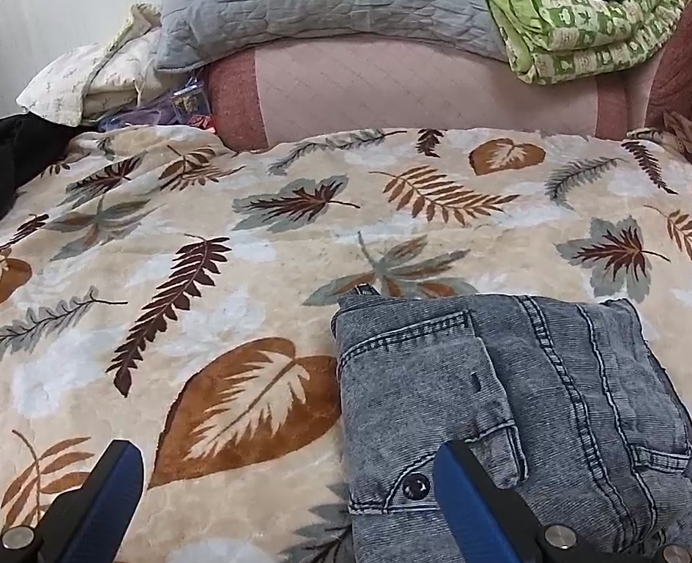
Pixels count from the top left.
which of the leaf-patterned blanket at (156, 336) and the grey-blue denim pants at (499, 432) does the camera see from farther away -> Between the grey-blue denim pants at (499, 432) and the leaf-patterned blanket at (156, 336), the one that lies farther from the camera is the leaf-patterned blanket.
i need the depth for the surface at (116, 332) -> Relative to the camera, the surface at (116, 332) sits at a depth of 37.1cm.
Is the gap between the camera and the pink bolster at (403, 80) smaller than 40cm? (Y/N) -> N
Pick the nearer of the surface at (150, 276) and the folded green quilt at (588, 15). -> Between the surface at (150, 276) and the folded green quilt at (588, 15), the lens is nearest to the surface at (150, 276).
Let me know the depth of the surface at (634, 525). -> The camera depth at the surface at (634, 525) is 16.9cm.
